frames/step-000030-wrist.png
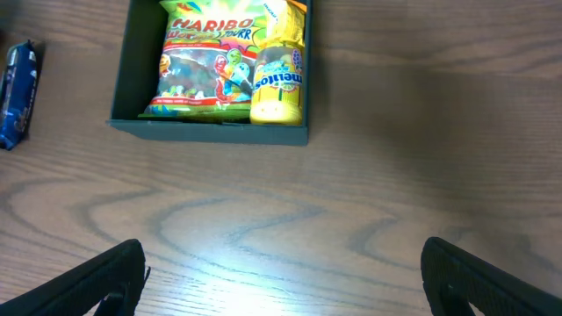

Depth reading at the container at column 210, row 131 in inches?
about 11.8 in
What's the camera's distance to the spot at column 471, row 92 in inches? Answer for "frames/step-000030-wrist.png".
about 13.1 in
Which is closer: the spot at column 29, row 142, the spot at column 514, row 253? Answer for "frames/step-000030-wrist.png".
the spot at column 514, row 253
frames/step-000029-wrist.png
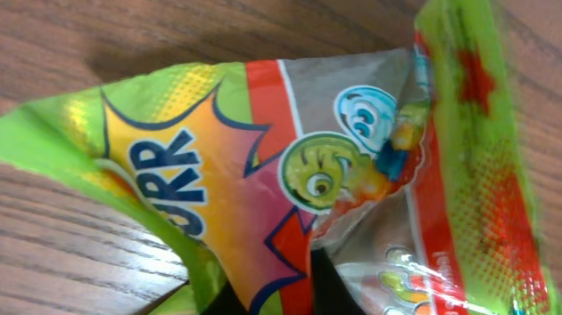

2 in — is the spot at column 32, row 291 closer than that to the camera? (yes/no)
no
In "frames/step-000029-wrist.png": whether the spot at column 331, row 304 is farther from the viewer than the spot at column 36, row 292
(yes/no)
no
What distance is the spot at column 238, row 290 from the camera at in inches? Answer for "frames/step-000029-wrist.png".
about 2.5 in
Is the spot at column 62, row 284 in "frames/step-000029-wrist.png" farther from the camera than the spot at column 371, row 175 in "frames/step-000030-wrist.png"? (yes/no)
no
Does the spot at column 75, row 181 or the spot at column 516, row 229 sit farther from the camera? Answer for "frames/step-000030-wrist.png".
the spot at column 75, row 181
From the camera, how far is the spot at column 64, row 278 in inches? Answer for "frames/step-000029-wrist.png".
about 3.8 in
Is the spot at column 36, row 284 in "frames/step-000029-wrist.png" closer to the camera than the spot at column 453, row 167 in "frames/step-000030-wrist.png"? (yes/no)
yes
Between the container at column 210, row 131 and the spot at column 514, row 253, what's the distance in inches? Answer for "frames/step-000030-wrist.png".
about 13.7 in
